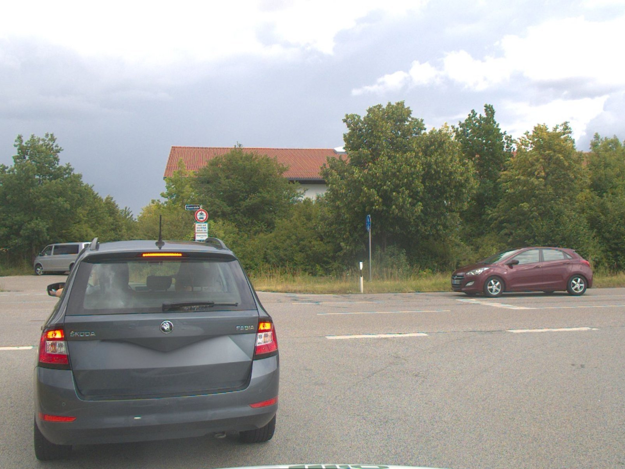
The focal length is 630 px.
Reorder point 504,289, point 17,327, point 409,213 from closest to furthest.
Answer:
1. point 17,327
2. point 504,289
3. point 409,213

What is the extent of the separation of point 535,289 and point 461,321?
8.22 meters

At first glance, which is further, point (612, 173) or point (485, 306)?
point (612, 173)

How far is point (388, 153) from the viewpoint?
102ft

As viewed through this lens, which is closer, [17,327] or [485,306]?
[17,327]

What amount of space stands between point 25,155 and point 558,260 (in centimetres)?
3655

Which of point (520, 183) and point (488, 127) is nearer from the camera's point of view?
point (520, 183)

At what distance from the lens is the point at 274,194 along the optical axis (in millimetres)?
35747

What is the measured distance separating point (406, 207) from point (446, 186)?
2.47m

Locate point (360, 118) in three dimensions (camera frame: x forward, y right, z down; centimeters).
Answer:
(3147, 240, -551)

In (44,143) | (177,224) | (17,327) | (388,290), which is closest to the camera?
(17,327)

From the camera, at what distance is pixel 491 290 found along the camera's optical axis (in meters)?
18.8

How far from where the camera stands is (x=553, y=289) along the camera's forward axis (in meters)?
18.9

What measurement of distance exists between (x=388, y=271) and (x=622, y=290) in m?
11.3

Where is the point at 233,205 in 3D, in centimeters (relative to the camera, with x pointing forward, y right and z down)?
(3846, -480, -170)

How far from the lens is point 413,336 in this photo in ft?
31.8

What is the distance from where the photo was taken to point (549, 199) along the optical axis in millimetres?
32039

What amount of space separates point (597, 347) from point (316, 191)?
38788 mm

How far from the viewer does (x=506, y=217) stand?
3672cm

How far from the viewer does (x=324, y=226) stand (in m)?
30.7

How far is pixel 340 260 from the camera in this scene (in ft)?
102

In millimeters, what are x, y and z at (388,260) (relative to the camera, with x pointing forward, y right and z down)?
(29188, 3527, 1133)

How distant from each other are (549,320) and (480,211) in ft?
90.8
